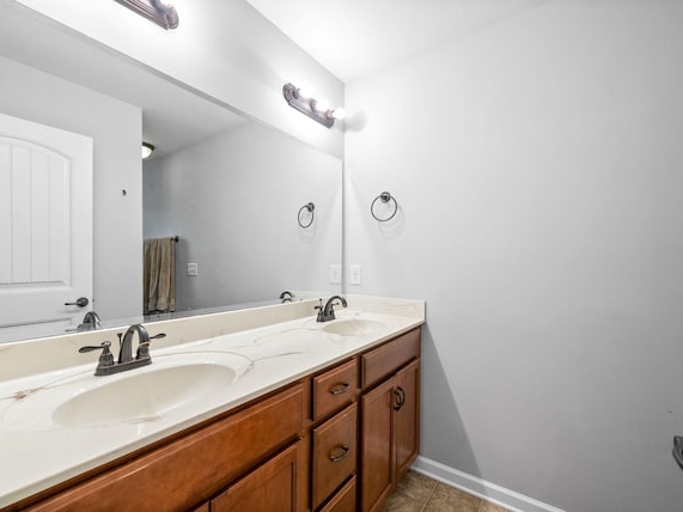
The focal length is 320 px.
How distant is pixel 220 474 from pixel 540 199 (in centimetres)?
158

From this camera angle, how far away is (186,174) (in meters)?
1.29

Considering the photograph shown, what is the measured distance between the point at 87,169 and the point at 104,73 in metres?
0.32

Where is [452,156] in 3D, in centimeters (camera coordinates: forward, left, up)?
(167, -59, 53)

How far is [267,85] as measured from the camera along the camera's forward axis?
5.25ft

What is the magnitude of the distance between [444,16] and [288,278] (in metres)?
1.55

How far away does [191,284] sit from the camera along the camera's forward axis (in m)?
1.34

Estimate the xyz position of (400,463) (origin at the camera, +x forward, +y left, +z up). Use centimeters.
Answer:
(154, -29, -102)

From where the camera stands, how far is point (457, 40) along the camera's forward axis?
165 cm

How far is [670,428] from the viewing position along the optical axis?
118 cm

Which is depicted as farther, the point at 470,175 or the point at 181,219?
the point at 470,175

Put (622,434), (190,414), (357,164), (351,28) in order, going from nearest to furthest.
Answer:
(190,414), (622,434), (351,28), (357,164)

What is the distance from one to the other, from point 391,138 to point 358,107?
0.36 metres

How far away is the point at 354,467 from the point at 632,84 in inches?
74.1

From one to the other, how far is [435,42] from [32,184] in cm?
186

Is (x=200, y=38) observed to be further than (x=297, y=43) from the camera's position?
No

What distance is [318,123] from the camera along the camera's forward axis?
1.90 m

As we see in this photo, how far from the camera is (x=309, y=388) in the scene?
1.02 meters

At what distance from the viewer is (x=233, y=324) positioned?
1.44 metres

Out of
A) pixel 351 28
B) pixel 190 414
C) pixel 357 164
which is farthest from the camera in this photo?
pixel 357 164

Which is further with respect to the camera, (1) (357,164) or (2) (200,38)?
(1) (357,164)

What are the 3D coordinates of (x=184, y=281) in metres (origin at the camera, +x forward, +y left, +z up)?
(1.31, 0.64, -0.11)

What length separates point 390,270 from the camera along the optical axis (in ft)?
6.16
